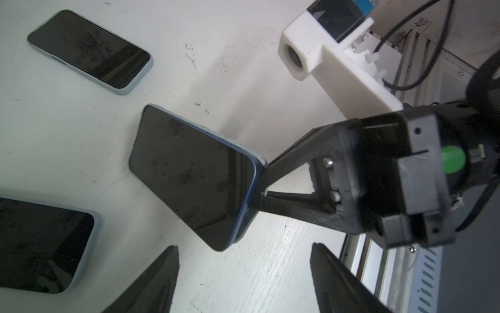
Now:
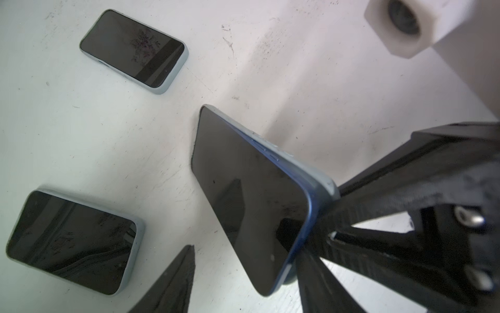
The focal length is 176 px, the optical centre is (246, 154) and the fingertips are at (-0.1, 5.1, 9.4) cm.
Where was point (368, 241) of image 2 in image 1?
[287, 197]
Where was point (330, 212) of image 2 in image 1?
[263, 174]
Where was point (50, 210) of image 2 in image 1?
out of view
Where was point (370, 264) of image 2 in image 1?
[287, 206]
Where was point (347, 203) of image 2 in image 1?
[272, 168]
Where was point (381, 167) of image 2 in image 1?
[290, 147]
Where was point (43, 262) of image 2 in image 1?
out of view
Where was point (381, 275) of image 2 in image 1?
[292, 210]
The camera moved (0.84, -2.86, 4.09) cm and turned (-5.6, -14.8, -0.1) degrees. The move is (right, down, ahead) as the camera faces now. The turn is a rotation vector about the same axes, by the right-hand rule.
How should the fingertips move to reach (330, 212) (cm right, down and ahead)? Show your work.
Same point in image 1: (263, 174)
Lens distortion: small
Without the rotation = (263, 174) rotated by (5.6, 14.8, 0.1) degrees = (311, 157)
Disparity in y = 157 − 212 = -55 px
Pixels from centre = 157 − 154 = 3 px
Depth = (focal length × move down − pixels from centre × move ahead) / disparity = (176 × (-2.86) − 3 × 4.09) / (-55) = (-503.36 − 12.27) / (-55) = -515.63 / (-55) = 9.4 cm
Right of the camera ≈ 4.5 cm
Down from the camera ≈ 2.9 cm
From the fingertips = (right, down, depth) − fingertips = (4.5, 2.9, 9.4) − (-0.1, 5.1, 9.4) = (4.6, -2.2, 0.0) cm
Would the fingertips close on that exact spot? no
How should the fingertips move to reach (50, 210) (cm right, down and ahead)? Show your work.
Same point in image 1: out of view, so can't triangulate
Depth by eye ≈ 20.2 cm
Right of the camera ≈ -22.5 cm
Down from the camera ≈ 6.0 cm
From the fingertips = (right, down, depth) − fingertips = (-22.5, 6.0, 20.2) − (-0.1, 5.1, 9.4) = (-22.4, 0.9, 10.8) cm
Would the fingertips close on that exact spot? no
